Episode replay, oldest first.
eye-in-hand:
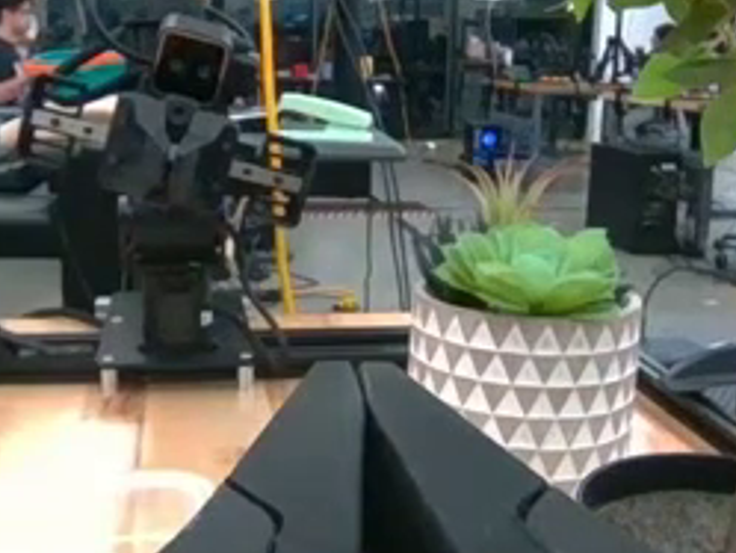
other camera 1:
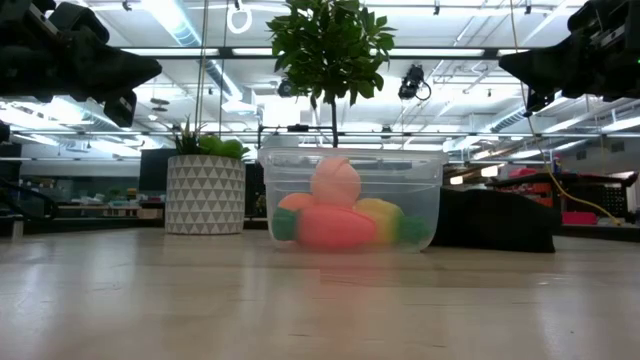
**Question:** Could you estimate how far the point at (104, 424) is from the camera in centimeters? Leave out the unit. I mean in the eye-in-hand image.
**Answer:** 68.1

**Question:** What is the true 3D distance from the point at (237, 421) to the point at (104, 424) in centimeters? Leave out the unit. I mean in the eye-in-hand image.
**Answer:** 9.6

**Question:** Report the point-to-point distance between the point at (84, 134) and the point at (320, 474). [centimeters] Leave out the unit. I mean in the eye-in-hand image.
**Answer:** 58.1

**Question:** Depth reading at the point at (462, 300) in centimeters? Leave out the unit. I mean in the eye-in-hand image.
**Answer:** 56.1

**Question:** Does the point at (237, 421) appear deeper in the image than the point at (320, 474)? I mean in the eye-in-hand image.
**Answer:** yes

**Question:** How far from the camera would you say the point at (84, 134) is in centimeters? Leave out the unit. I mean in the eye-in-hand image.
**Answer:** 61.6

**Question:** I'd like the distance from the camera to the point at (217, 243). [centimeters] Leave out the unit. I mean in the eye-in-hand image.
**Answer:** 73.5

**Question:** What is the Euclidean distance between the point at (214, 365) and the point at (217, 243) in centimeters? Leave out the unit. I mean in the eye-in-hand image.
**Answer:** 10.2

